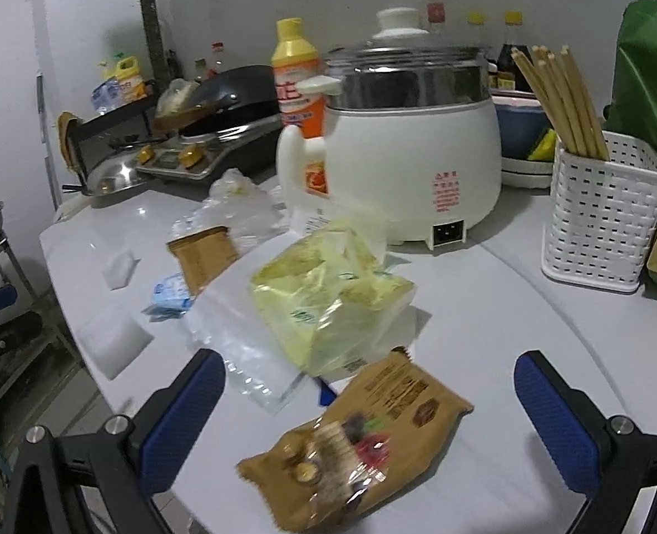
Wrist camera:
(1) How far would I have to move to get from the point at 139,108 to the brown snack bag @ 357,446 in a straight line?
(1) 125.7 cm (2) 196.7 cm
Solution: (1)
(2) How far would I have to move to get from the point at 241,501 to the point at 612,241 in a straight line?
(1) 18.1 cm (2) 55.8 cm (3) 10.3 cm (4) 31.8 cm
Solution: (4)
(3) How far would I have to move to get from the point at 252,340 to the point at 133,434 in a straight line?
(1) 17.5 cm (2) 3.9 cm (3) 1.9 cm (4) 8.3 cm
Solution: (1)
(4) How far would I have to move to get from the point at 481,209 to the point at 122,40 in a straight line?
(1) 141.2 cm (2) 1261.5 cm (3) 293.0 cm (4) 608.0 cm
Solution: (1)
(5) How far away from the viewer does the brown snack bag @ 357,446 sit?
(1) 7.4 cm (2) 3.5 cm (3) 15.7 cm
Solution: (3)
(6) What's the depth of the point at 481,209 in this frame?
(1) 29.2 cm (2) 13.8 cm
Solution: (1)
